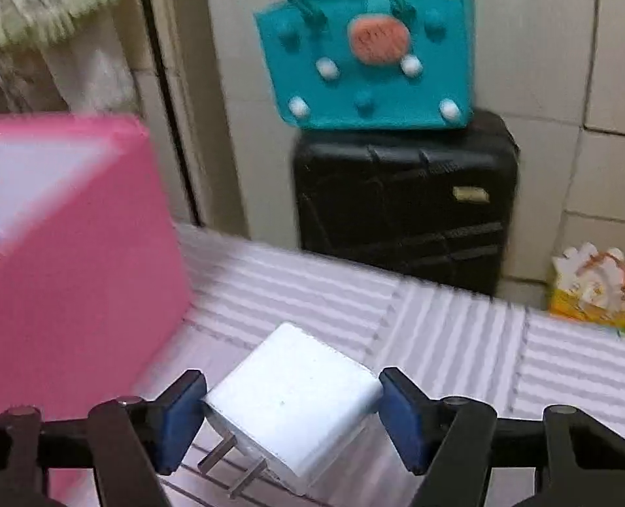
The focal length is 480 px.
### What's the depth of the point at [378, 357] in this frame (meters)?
~0.230 m

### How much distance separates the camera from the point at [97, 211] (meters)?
~0.177 m

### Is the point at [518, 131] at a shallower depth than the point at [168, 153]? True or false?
true

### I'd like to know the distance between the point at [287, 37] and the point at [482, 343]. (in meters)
~0.563 m

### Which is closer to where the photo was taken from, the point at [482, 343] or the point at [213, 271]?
the point at [482, 343]

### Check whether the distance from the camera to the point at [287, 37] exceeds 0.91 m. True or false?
false

